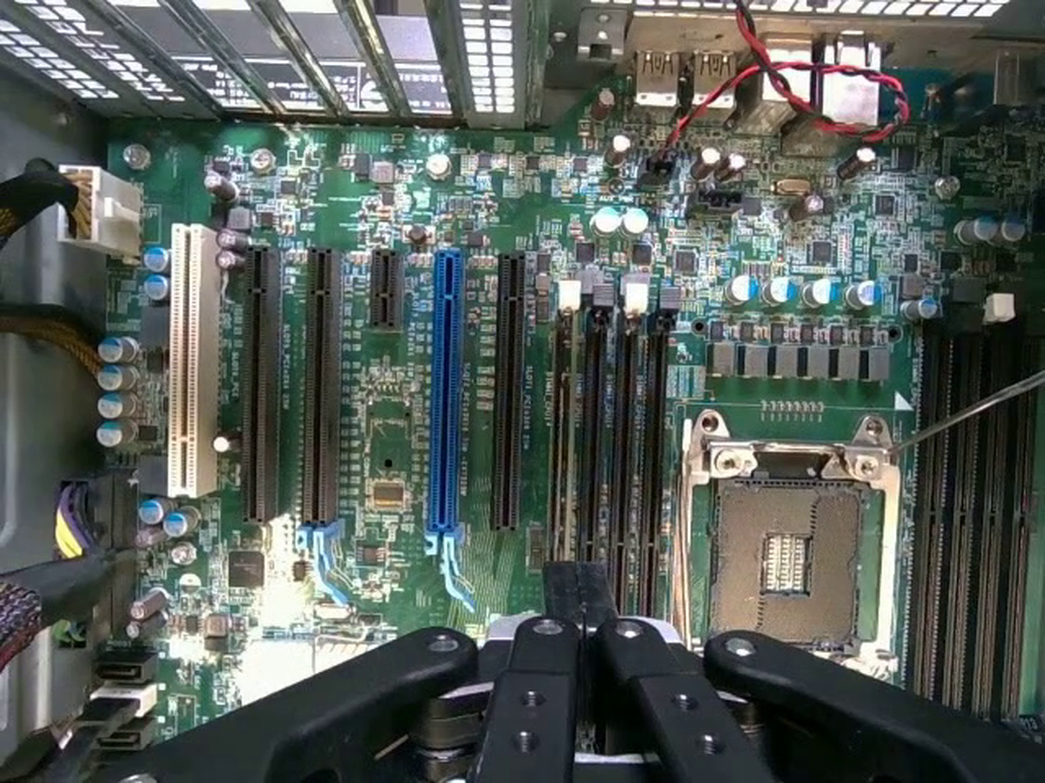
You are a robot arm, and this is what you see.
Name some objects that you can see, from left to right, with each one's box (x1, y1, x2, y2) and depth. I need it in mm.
1. cylindrical capacitor: [96, 364, 139, 392], 203 mm
2. cylindrical capacitor: [96, 419, 139, 449], 203 mm
3. cylindrical capacitor: [96, 392, 139, 419], 202 mm
4. cylindrical capacitor: [98, 336, 140, 364], 202 mm
5. cylindrical capacitor: [129, 587, 170, 622], 208 mm
6. cylindrical capacitor: [137, 498, 175, 525], 204 mm
7. cylindrical capacitor: [142, 274, 170, 302], 202 mm
8. cylindrical capacitor: [163, 506, 201, 538], 205 mm
9. white PCI slot: [168, 223, 220, 498], 196 mm
10. cylindrical capacitor: [204, 171, 238, 202], 198 mm
11. black PCIe slot: [240, 248, 282, 524], 202 mm
12. black PCIe slot: [302, 248, 341, 524], 205 mm
13. black PCIe slot: [490, 251, 526, 530], 205 mm
14. cylindrical capacitor: [604, 134, 632, 170], 199 mm
15. cylindrical capacitor: [689, 147, 722, 181], 201 mm
16. cylindrical capacitor: [723, 274, 758, 305], 207 mm
17. cylindrical capacitor: [787, 194, 825, 222], 202 mm
18. cylindrical capacitor: [802, 279, 833, 308], 206 mm
19. cylindrical capacitor: [836, 147, 877, 181], 200 mm
20. cylindrical capacitor: [844, 281, 878, 310], 206 mm

